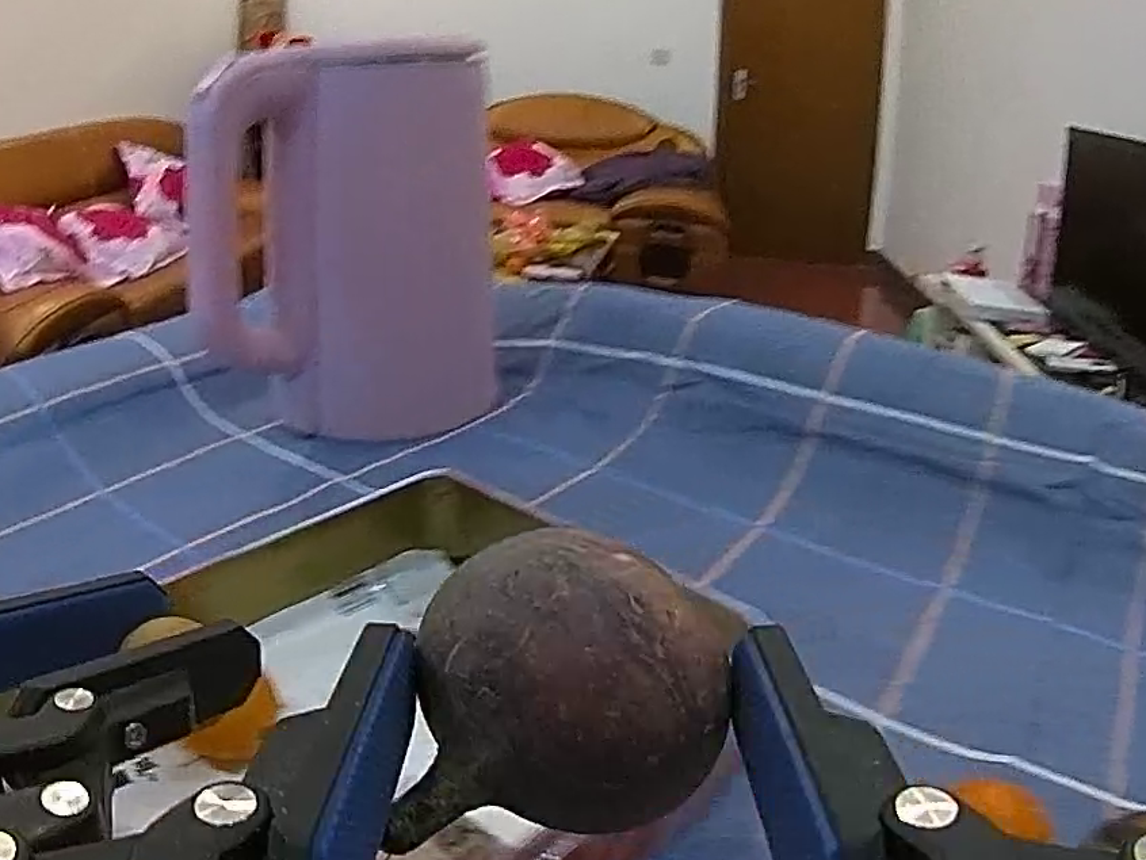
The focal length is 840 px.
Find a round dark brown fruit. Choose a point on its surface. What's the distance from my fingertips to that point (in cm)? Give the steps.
Where the fingertips would meet: pixel (573, 657), depth ≈ 12.9 cm
Round dark brown fruit: pixel (576, 679), depth ≈ 10.3 cm
Forward = object depth − fingertip depth = 10.3 − 12.9 = -2.6 cm
Right of the fingertips ≈ 0.0 cm
Down from the fingertips ≈ -0.5 cm
Distance = √(forward² + right² + down²) = √((-2.6)² + 0.0² + (-0.5)²) = 2.6 cm
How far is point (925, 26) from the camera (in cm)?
333.3
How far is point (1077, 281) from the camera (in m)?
1.752
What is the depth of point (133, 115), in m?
3.228
